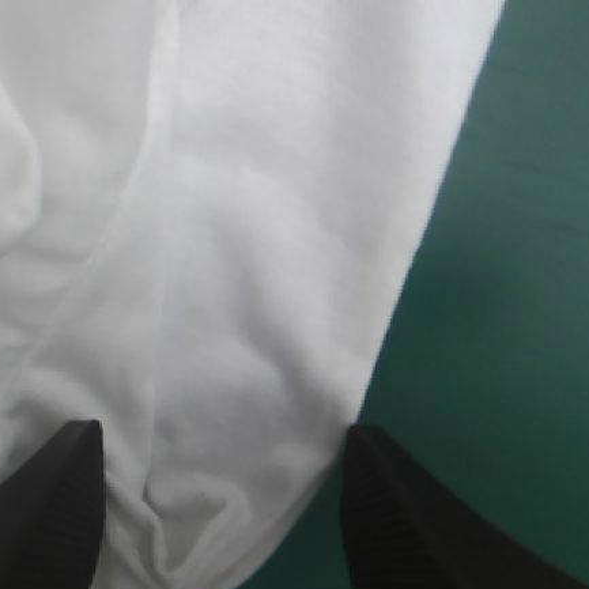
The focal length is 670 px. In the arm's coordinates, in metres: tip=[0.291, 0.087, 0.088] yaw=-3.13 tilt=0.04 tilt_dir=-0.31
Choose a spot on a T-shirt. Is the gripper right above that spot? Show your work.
T-shirt: pixel (191, 529)
Going straight down, the gripper lands at: (224, 450)
Error right in the picture ~ -0.006 m
Error up in the picture ~ -0.017 m
Picture right, in the arm's axes = (cos(yaw), sin(yaw)) = (cos(-3.13), sin(-3.13)) = (-1.000, -0.012)
Picture up, in the arm's axes = (-sin(yaw), cos(yaw)) = (0.012, -1.000)
Move = error right * picture right + error up * picture up = -0.006 * (-1.000, -0.012) + (-0.017) * (0.012, -1.000) = (0.006, 0.017) m
New position = tip + move = (0.291, 0.087) + (0.006, 0.017) = (0.297, 0.104) m
Distance to move = sqrt(0.006**2 + 0.017**2) = 0.018 m
Lined up (within 0.02 m)? 0.018 < 0.02, so yes
